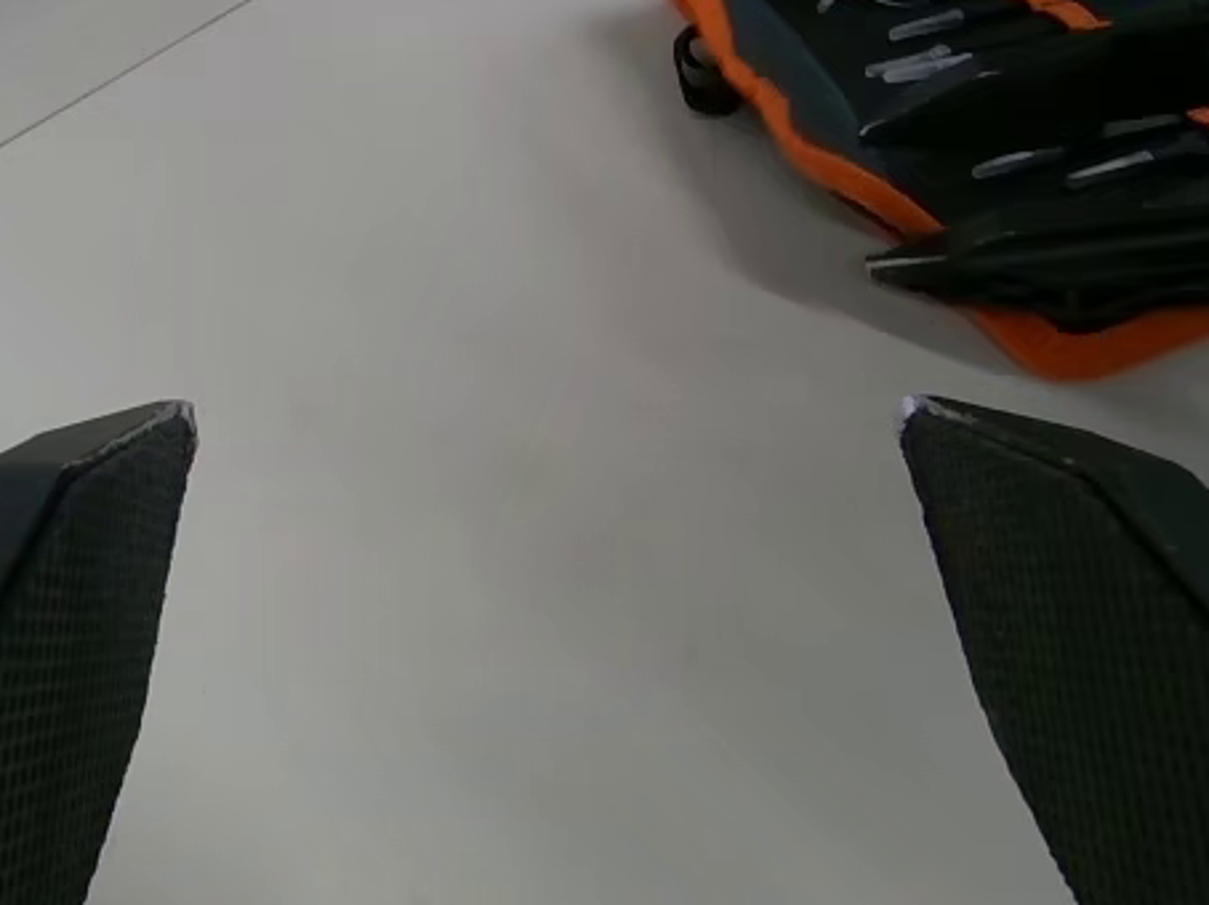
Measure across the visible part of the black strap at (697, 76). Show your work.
Actual size ≈ 2.5 cm
Edges: (675, 42), (723, 116)
Apparent size = √((723 - 675)² + (116 - 42)²) = 88 px
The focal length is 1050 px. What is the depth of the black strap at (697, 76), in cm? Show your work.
Depth = focal length × actual size / apparent size = 1050 × 2.5 / 88 = 29.8 cm
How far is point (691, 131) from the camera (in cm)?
27.5
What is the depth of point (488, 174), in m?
0.271
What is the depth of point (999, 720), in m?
0.084
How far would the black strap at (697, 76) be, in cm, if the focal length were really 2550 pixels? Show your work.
Depth = focal length × actual size / apparent size = 2550 × 2.5 / 88 = 72.4 cm
